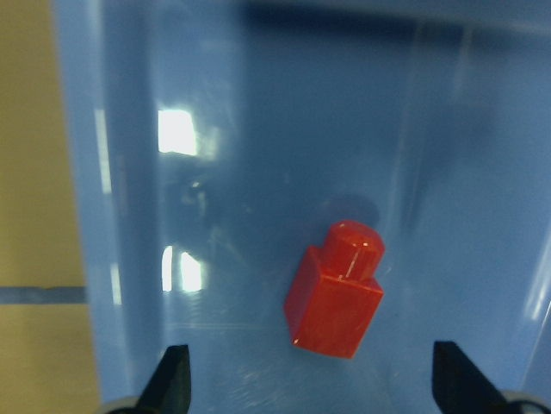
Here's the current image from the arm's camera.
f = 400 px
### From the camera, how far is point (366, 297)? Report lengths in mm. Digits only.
190

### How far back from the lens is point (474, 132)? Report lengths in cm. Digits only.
20.0

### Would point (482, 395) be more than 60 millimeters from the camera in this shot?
Yes

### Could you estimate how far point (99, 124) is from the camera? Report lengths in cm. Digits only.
17.0

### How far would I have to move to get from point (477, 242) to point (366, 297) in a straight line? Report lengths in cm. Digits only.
7.9

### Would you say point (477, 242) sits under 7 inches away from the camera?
No

